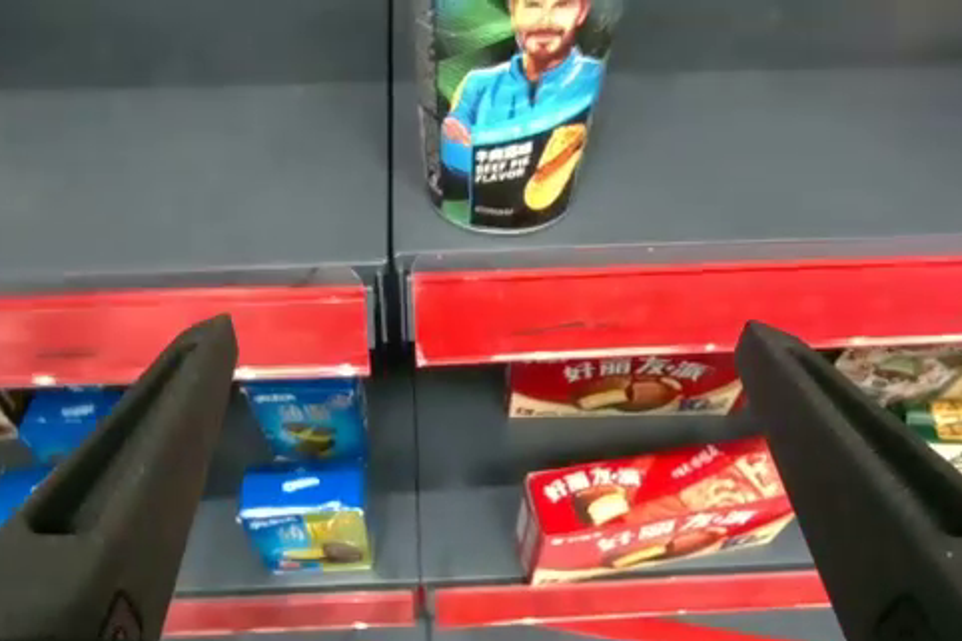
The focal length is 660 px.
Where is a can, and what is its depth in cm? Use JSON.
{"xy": [511, 52], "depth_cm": 24.0}
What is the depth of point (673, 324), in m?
0.292
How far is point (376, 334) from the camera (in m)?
0.294
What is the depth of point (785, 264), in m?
0.282
